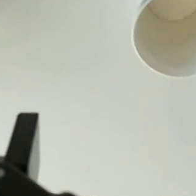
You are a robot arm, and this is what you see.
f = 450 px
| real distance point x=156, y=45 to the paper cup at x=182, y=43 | 3.2 centimetres |
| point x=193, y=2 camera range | 49.1 centimetres |
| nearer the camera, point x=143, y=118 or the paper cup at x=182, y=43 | the paper cup at x=182, y=43 |
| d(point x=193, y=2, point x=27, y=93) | 24.4 centimetres |
